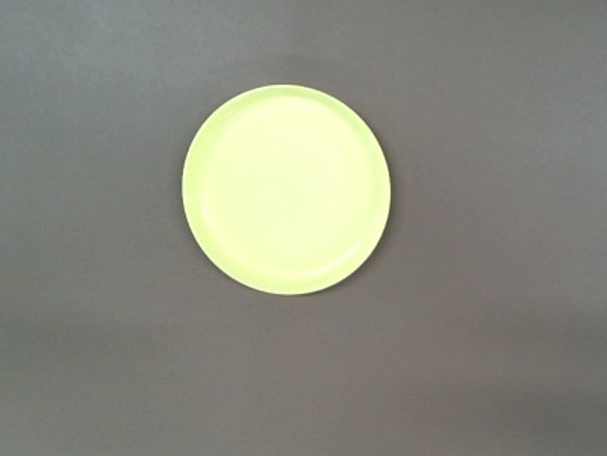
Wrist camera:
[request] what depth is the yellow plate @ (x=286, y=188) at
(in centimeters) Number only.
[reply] 54.5
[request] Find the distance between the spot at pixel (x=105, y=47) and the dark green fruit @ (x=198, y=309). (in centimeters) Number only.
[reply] Not in view
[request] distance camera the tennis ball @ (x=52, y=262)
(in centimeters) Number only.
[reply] Tennis ball not visible
